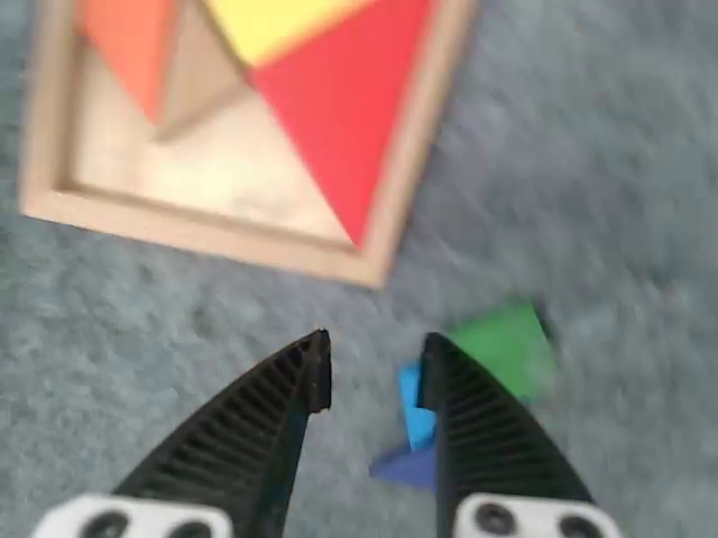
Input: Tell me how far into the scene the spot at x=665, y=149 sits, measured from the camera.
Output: approximately 17.2 centimetres
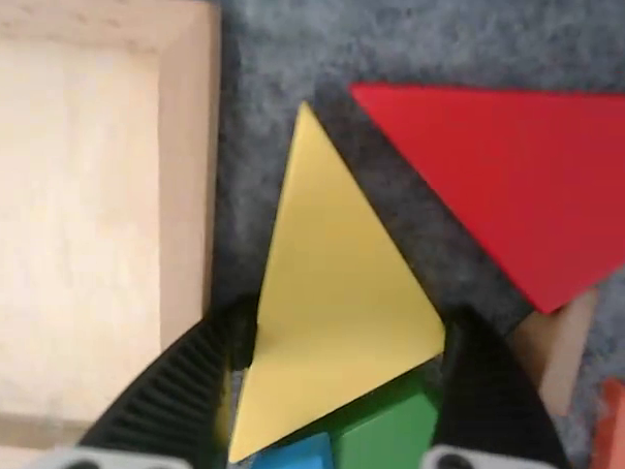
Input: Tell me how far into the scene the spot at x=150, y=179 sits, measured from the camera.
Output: approximately 10.4 centimetres
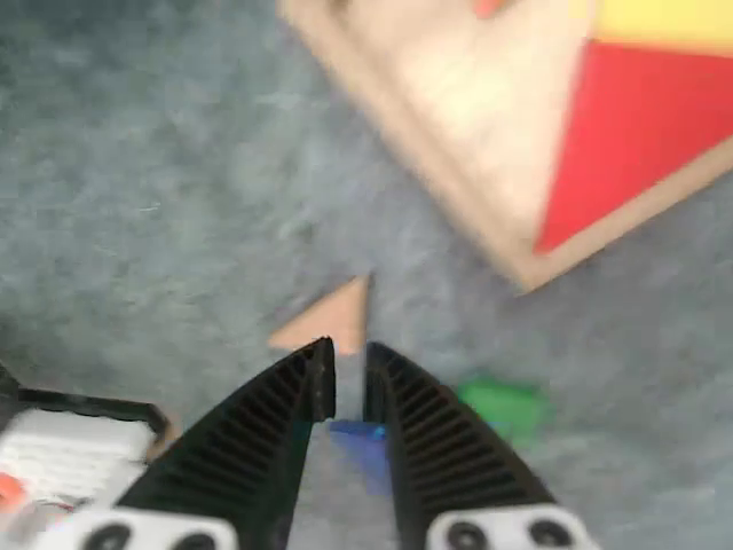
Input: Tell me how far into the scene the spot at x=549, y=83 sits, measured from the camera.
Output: approximately 15.7 centimetres
